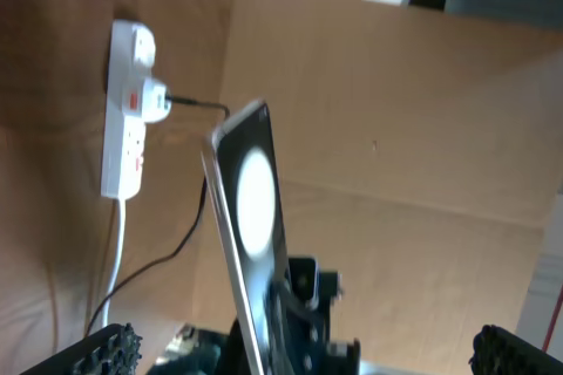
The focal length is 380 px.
1. Going 4.3 centimetres along the direction the fingers point: short of the phone @ (238, 148) still? True or false?
True
2. Say whether the white adapter @ (138, 106) is less than 30 centimetres from the pincer tips. True or false?
False
3. gripper to the phone @ (238, 148): go left or go right?
left
